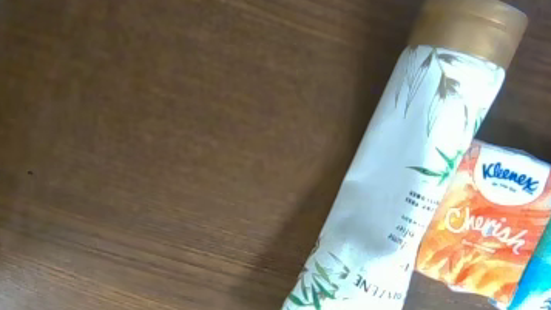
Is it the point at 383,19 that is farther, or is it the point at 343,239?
the point at 383,19

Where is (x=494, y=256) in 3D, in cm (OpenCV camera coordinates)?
(11.0, 5.2, 27.2)

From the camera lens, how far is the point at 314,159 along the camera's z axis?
0.962 ft

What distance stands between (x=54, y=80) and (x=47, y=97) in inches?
0.44

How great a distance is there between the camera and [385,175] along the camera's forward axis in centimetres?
26.3

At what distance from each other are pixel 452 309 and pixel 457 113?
0.390ft

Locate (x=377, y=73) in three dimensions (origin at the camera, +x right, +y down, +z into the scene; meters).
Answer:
(0.055, -0.045, 0.294)

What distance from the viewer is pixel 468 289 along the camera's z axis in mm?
275

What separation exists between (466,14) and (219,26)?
0.413 ft

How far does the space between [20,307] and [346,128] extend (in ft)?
0.74

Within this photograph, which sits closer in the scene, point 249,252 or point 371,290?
point 371,290

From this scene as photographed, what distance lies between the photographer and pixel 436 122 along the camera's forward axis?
253mm

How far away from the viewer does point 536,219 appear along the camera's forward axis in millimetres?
272

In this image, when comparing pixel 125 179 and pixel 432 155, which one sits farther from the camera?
pixel 125 179

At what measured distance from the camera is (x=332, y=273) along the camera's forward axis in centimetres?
26.5

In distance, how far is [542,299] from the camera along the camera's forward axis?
0.892 feet

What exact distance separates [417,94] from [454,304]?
127mm

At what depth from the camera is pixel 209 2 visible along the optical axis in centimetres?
28.8

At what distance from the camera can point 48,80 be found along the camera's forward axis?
0.28m

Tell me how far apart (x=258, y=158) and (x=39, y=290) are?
6.18 inches

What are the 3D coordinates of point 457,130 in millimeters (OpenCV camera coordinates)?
(85, -11, 254)
